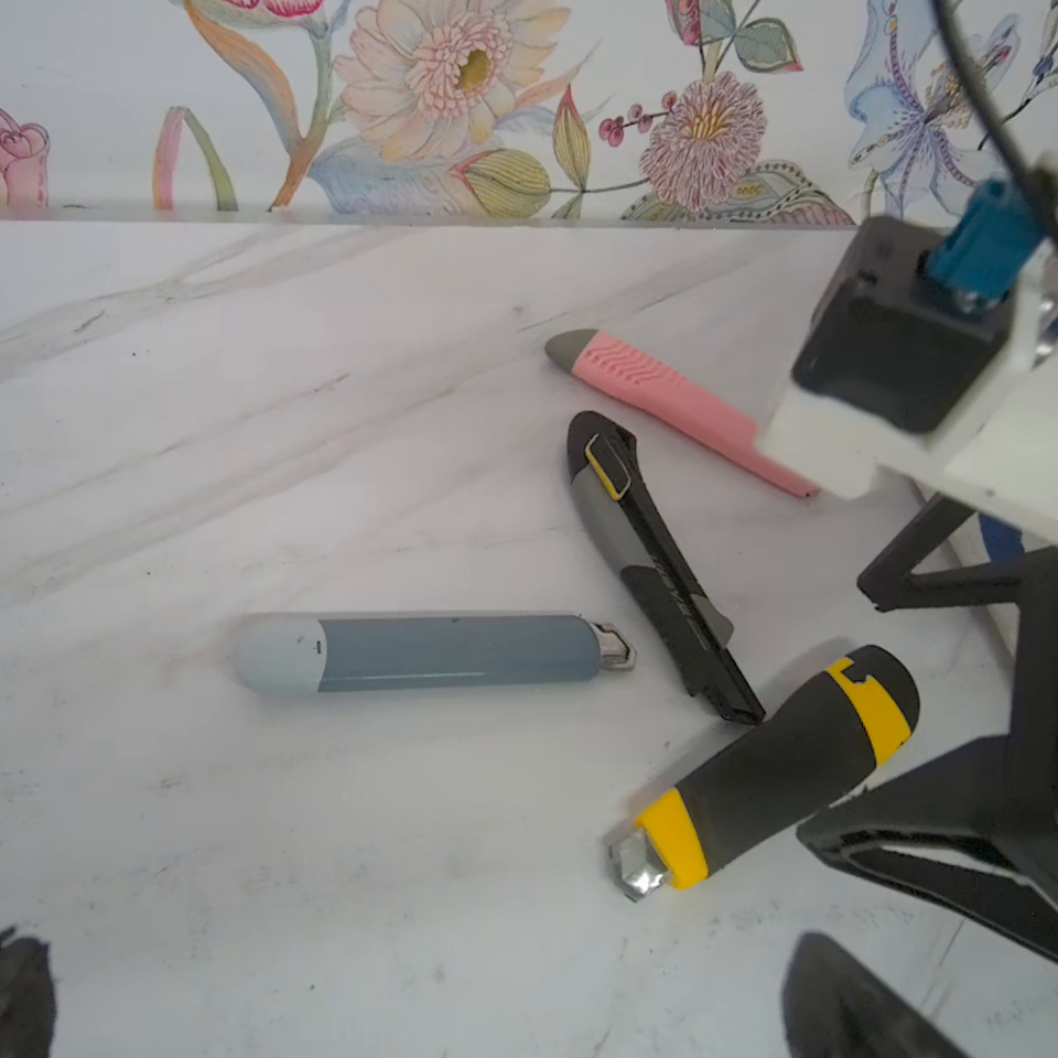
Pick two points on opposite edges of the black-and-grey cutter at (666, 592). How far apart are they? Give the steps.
Real size ≈ 14.9 cm
Edge pixels: (576, 416), (732, 720)
Apparent size = √((732 - 576)² + (720 - 416)²) = 342 px
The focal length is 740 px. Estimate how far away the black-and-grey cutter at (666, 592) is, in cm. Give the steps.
Distance from the camera = focal length · real size / apparent size = 740 · 14.9 / 342 = 32.2 cm
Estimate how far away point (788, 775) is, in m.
0.283
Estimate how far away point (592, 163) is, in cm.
50.6
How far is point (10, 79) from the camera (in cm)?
40.1
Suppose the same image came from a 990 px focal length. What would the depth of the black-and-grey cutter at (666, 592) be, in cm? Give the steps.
Distance from the camera = focal length · real size / apparent size = 990 · 14.9 / 342 = 43.1 cm
